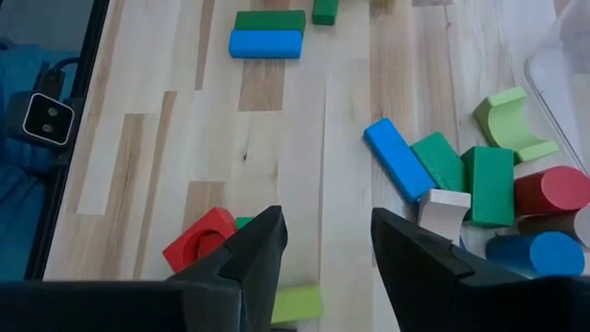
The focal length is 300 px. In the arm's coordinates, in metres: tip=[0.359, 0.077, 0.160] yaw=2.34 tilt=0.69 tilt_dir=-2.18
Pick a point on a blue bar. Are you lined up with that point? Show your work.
Blue bar: pixel (261, 44)
Where the gripper would land if lowered straight down: (342, 245)
Gap right in the picture ≈ -0.074 m
Gap up in the picture ≈ 0.201 m
Picture right, in the arm's axes = (cos(yaw), sin(yaw)) = (cos(2.34), sin(2.34)) = (-0.696, 0.718)
Picture up, in the arm's axes = (-sin(yaw), cos(yaw)) = (-0.718, -0.696)
Move = gap right × picture right + gap up × picture up = -0.074 × (-0.696, 0.718) + 0.201 × (-0.718, -0.696) = (-0.093, -0.193) m
Goal = tip + move = (0.359, 0.077) + (-0.093, -0.193) = (0.266, -0.116) m
Length of the move = √((-0.093)² + (-0.193)²) = 0.214 m
Lined up (within 0.02 m)? 0.214 ≥ 0.02, so no
